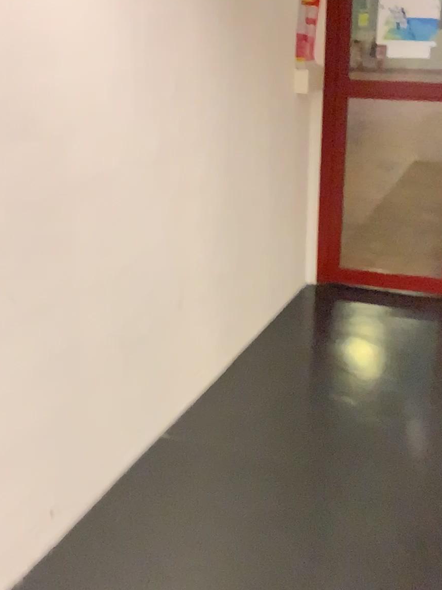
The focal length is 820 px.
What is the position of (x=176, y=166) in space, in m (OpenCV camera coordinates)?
(-0.15, -0.45, 2.91)

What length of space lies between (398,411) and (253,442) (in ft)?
2.07

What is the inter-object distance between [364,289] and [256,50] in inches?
58.7

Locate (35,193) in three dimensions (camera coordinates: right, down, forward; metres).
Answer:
(-0.47, -0.26, 2.14)

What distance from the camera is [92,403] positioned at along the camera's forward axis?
2539mm

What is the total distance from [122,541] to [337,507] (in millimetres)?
684

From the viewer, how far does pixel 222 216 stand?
3.37 metres

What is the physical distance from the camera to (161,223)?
285 centimetres

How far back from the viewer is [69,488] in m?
2.47

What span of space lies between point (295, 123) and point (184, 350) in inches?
61.6

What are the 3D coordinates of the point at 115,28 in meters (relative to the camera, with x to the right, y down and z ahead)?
(-0.30, -0.76, 2.43)

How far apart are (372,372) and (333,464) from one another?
798mm

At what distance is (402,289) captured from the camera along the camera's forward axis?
443 centimetres

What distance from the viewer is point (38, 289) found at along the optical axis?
2.20 meters

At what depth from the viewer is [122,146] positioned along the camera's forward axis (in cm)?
253

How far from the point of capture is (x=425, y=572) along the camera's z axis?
2245mm

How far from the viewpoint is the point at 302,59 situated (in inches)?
164

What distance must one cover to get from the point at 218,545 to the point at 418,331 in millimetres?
1935
